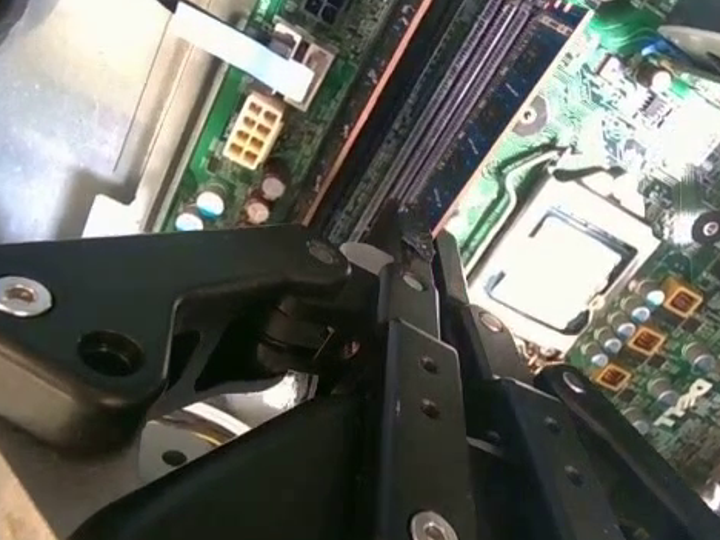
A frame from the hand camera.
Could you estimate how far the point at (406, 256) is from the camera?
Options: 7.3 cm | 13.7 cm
13.7 cm
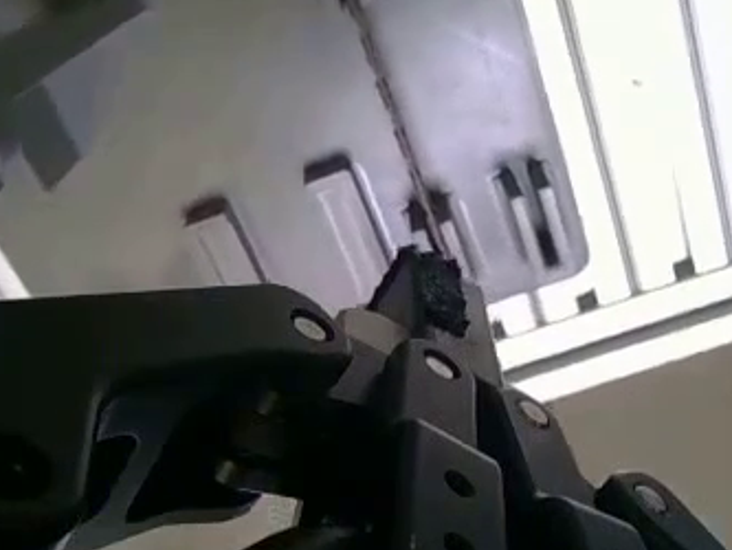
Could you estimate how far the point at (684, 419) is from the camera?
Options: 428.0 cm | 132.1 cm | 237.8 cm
132.1 cm
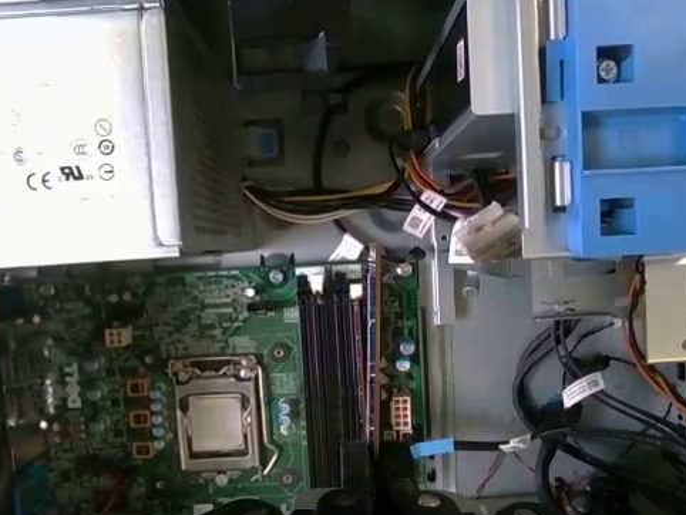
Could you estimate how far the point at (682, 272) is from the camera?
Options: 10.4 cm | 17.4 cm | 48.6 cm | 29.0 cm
17.4 cm
